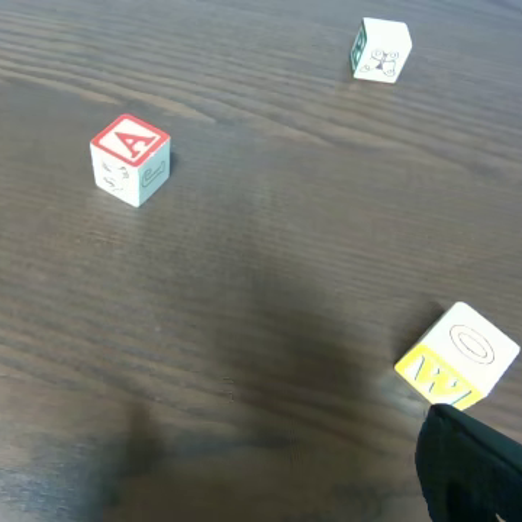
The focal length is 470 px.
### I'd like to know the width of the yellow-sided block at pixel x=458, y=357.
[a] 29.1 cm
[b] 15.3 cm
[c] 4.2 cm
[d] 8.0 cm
c

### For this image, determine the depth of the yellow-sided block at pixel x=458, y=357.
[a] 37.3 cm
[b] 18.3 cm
b

